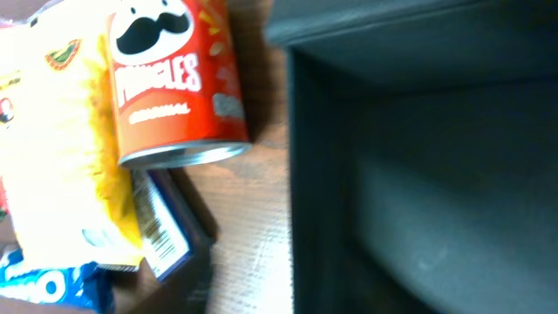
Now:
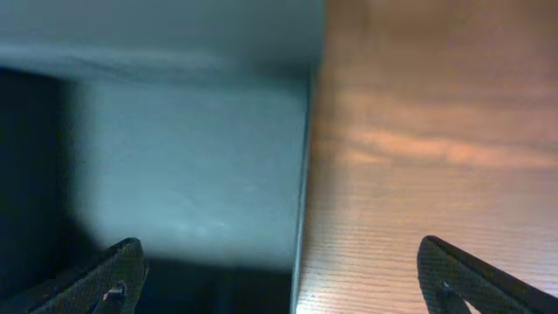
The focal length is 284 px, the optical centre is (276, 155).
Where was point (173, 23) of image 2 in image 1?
out of view
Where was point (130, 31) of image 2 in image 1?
out of view
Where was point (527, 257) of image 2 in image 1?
out of view
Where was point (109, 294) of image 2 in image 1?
on the gripper
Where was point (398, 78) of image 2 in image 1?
out of view
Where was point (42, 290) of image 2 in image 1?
on the gripper
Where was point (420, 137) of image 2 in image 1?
out of view
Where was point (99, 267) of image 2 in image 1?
on the gripper
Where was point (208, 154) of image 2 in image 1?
[520, 198]
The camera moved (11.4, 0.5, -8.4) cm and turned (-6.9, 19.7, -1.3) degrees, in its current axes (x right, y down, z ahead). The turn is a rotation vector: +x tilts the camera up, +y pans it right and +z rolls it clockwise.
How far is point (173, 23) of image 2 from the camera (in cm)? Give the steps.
Match in image 1: out of view, so can't triangulate
Estimated depth: about 16.3 cm
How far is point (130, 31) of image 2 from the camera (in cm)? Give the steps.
Match in image 1: out of view, so can't triangulate
Estimated depth: about 16.3 cm
